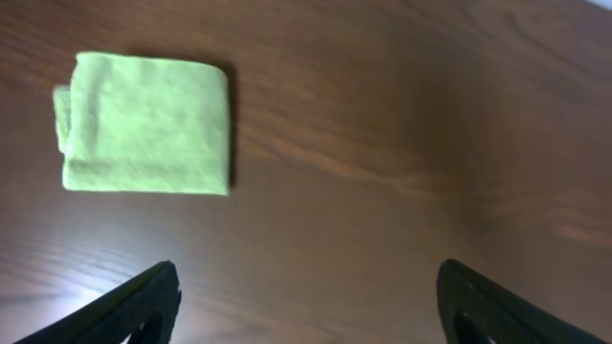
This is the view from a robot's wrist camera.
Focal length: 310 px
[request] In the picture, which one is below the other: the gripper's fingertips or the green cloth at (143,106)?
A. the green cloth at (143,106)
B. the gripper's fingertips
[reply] B.
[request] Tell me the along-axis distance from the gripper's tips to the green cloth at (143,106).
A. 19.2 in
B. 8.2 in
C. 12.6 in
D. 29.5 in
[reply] B.
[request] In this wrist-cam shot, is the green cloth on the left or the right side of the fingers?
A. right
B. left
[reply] B.
